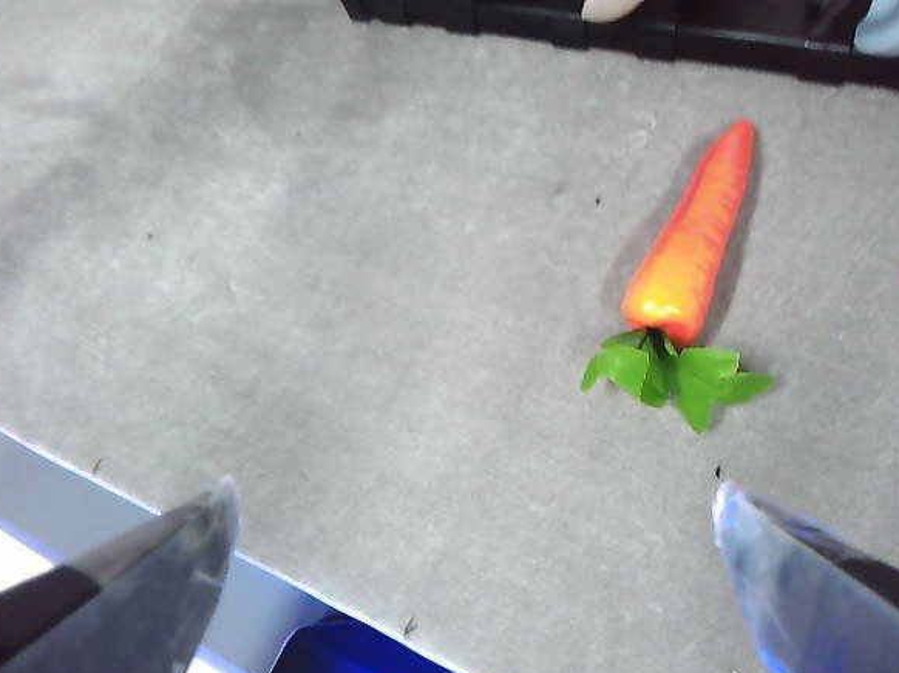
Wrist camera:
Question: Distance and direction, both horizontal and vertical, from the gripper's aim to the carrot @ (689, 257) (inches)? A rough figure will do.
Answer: 4 to the right; 0 up

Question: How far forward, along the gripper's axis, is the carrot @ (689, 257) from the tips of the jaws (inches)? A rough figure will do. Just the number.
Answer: 8

